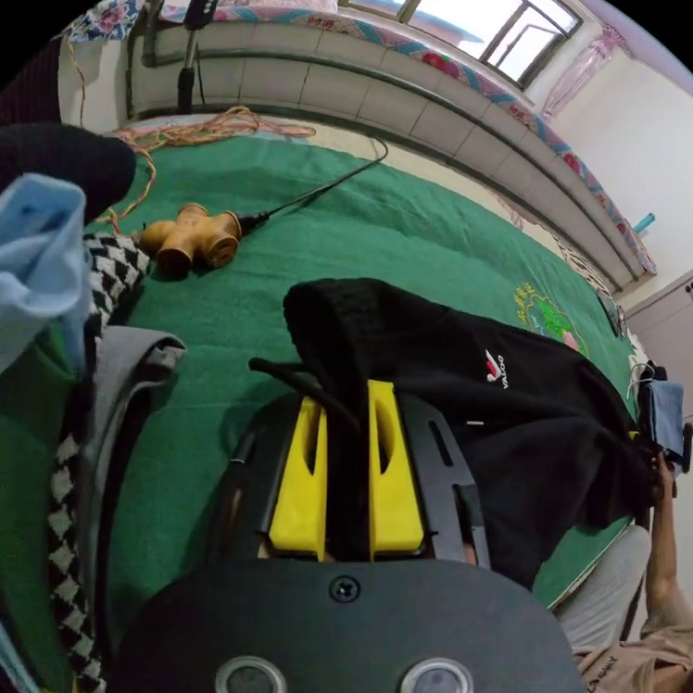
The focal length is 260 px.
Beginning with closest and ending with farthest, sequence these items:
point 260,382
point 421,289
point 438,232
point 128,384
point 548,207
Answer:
point 128,384
point 260,382
point 421,289
point 438,232
point 548,207

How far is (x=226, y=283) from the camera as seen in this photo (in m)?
0.28

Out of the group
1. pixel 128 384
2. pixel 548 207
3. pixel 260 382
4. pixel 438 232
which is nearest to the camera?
pixel 128 384

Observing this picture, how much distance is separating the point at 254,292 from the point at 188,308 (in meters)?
0.07

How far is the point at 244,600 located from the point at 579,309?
930 mm

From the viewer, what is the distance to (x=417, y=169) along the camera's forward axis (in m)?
0.60

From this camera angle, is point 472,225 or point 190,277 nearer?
point 190,277

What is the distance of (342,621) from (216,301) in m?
0.29

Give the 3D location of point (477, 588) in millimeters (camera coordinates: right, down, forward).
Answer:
(29, 52, 36)

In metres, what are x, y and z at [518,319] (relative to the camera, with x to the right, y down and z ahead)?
(0.319, -0.061, 0.427)

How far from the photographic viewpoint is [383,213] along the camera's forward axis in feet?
1.42

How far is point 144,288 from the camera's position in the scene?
0.24 m

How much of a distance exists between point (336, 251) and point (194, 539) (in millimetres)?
367

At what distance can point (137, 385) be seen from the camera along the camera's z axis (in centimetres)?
16.2

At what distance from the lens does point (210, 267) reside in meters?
0.28

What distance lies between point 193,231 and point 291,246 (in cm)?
12.6

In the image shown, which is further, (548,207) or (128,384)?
(548,207)

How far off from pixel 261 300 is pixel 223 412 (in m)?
0.13

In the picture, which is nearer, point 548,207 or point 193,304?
point 193,304

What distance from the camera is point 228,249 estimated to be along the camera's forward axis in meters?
0.28

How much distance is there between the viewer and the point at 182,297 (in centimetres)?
25.5

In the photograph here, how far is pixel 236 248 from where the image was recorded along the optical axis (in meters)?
0.29

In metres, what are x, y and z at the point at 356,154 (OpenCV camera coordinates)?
(0.019, -0.452, 0.528)
